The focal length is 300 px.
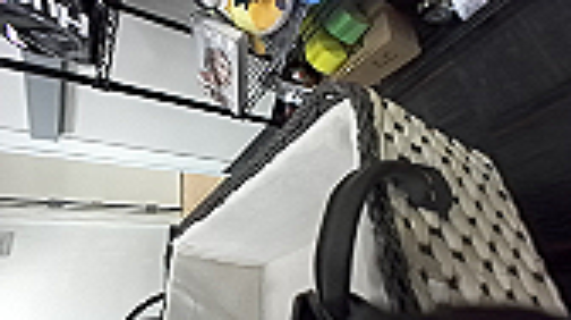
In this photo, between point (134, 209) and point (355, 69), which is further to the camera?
point (134, 209)

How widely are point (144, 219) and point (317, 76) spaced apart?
279.4 centimetres

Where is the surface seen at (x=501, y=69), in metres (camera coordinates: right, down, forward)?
(0.659, -0.273, 0.867)

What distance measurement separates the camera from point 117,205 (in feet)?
10.020

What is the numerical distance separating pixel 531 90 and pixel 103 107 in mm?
1707

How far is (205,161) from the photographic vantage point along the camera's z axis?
2110 millimetres

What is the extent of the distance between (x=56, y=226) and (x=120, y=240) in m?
0.569

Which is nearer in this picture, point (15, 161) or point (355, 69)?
point (355, 69)

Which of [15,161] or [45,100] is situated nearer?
[45,100]

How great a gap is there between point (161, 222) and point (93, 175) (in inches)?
32.93

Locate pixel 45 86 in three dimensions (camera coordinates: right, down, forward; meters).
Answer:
(-0.994, -0.326, 1.267)

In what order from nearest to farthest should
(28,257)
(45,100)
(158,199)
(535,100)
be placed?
(535,100) < (45,100) < (28,257) < (158,199)

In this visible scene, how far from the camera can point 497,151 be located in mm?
852

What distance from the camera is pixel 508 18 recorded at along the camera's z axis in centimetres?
86.7

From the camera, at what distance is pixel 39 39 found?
63.7cm

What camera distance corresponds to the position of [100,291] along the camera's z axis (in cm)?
278.1

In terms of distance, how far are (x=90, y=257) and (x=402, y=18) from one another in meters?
3.194

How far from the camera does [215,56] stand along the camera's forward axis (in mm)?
843

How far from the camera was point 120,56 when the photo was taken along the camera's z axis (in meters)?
1.206

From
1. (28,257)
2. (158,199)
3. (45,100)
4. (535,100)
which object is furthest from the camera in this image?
(158,199)

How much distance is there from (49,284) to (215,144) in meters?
2.090

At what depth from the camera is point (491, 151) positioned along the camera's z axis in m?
0.859

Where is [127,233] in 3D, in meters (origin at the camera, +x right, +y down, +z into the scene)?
(-1.551, 0.730, 3.065)
